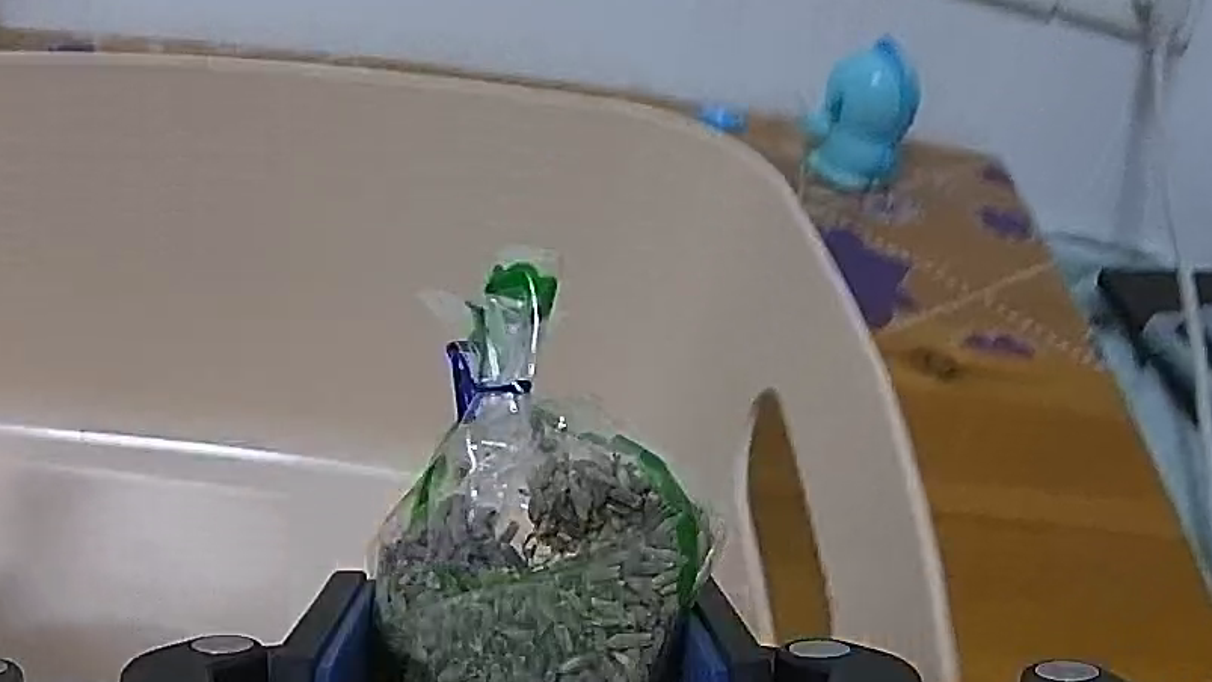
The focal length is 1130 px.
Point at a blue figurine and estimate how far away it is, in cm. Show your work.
Pixel: (871, 95)
Edges: (825, 93), (906, 134)
Apparent size = √((906 - 825)² + (134 - 93)²) = 91 px
Actual size ≈ 4.2 cm
Distance = focal length × actual size / apparent size = 1130 × 4.2 / 91 = 52.2 cm
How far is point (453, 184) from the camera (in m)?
0.28
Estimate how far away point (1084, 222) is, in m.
0.60
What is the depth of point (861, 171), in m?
0.51
